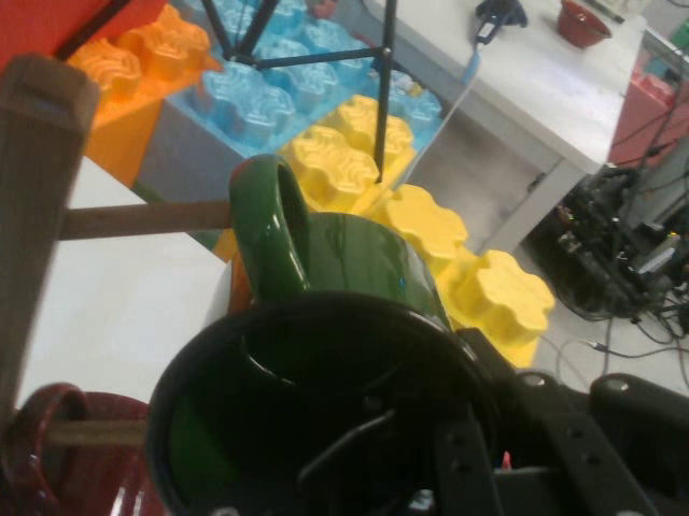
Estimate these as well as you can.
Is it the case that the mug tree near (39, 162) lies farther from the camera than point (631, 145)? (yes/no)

No

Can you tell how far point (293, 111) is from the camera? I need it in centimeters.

100.6cm

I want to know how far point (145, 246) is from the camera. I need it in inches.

22.4in

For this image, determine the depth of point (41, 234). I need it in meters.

0.187m

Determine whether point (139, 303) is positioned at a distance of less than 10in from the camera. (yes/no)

No

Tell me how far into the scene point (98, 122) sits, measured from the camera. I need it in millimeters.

879mm

